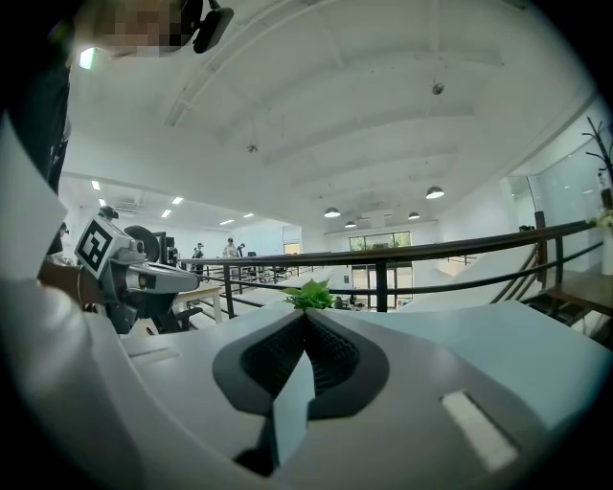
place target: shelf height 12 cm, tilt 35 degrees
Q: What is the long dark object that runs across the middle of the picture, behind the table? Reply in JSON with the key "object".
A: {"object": "railing"}
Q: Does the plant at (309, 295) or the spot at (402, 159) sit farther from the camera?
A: the spot at (402, 159)
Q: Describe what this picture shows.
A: A fisheye view from a gripper shows its dark jaws over a pale tabletop, with a bit of green foliage just beyond them, a dark railing behind, and a large white room with a curved ceiling and hanging lamps.
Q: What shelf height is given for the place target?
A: The shelf height given is 12 cm.
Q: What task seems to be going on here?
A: A gripper seems to be handling a thin, pale item at a table.
